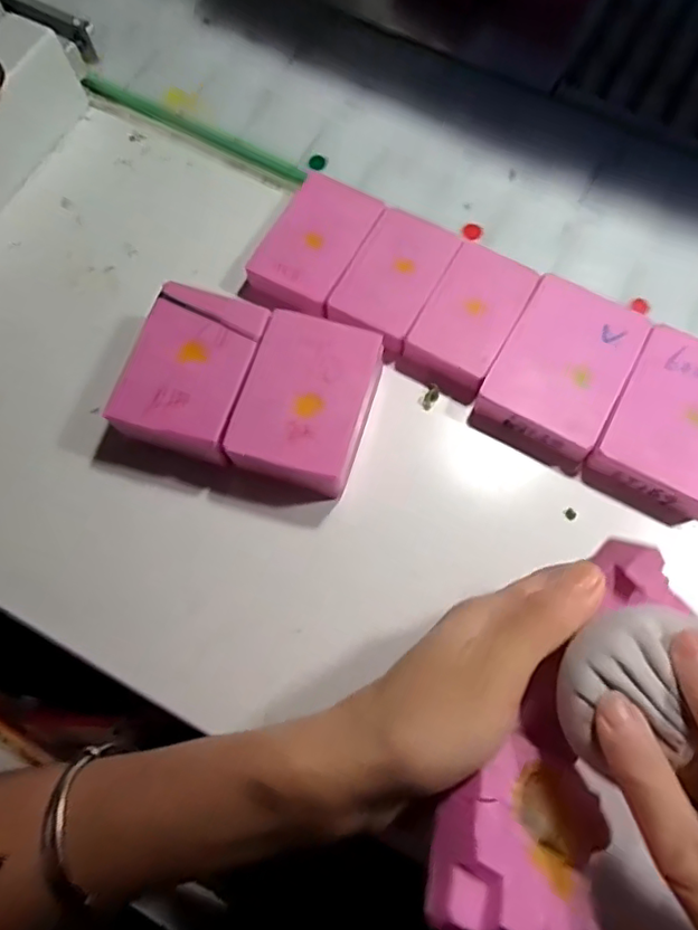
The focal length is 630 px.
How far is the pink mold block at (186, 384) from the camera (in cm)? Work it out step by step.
Edges: (211, 292), (162, 448)
Physical size ~ 7.7 cm
Size in the image = sqrt((211 - 162)**2 + (448 - 292)**2) = 164 px
Distance from the camera = focal length * physical size / size in the image = 630 * 7.7 / 164 = 29.6 cm
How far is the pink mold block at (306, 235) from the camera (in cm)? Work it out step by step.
Edges: (345, 184), (274, 306)
Physical size ~ 7.2 cm
Size in the image = sqrt((345 - 274)**2 + (306 - 184)**2) = 141 px
Distance from the camera = focal length * physical size / size in the image = 630 * 7.2 / 141 = 32.2 cm
